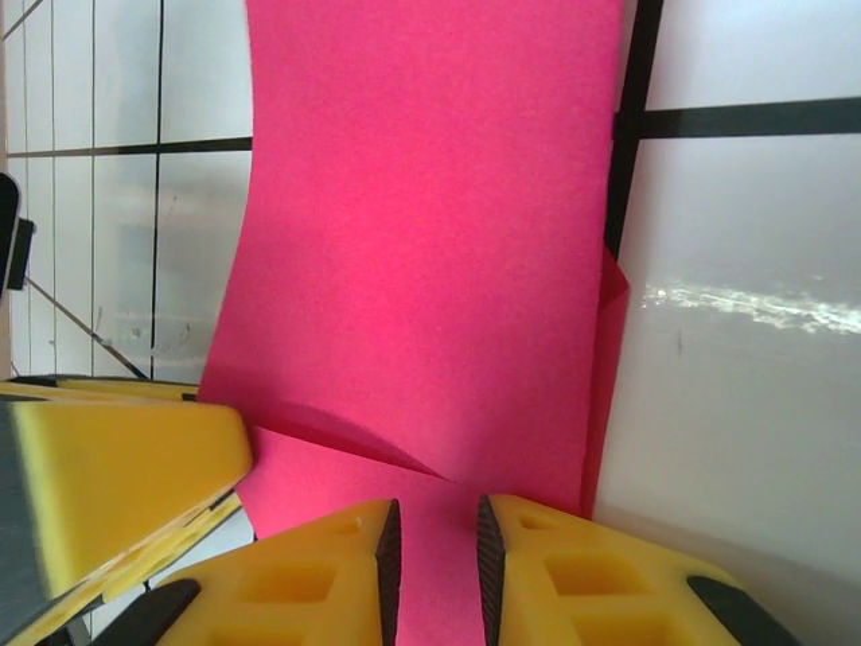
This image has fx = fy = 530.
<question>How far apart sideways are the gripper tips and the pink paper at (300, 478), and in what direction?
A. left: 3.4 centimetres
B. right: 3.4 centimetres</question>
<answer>A.</answer>
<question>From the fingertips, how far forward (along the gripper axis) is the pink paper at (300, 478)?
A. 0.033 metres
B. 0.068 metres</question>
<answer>A.</answer>
